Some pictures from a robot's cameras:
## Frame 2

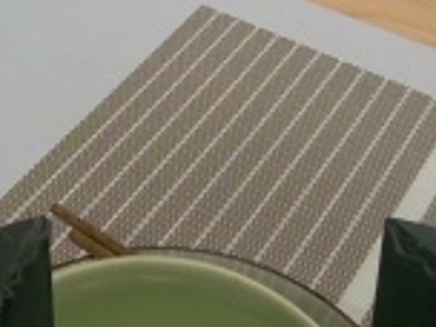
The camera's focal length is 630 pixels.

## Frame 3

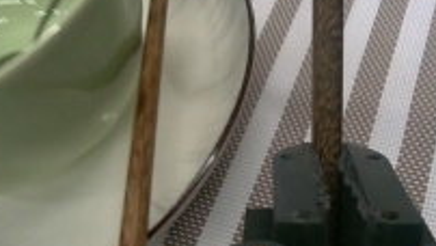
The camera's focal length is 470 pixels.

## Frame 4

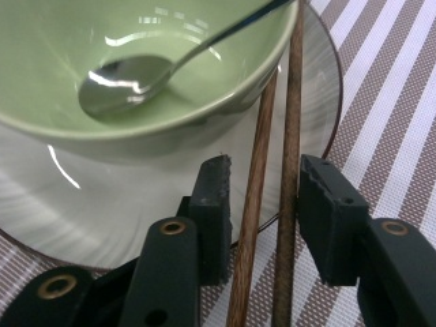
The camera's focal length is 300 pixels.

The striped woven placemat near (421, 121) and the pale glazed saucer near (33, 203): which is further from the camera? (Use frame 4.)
The striped woven placemat.
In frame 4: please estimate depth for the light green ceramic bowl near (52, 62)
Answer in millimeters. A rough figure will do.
145 mm.
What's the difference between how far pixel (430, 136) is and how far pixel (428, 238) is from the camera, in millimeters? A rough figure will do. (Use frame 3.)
85 mm.
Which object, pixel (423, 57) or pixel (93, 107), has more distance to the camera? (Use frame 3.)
Pixel (423, 57).
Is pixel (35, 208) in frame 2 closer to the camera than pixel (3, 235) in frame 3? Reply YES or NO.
NO.
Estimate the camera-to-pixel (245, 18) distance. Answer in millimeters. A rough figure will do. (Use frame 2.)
365 mm.
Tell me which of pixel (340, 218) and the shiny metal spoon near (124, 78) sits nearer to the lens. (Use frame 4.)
Pixel (340, 218).
